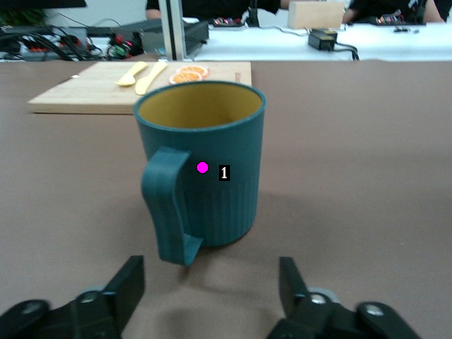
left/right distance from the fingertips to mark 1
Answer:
0.4 cm left
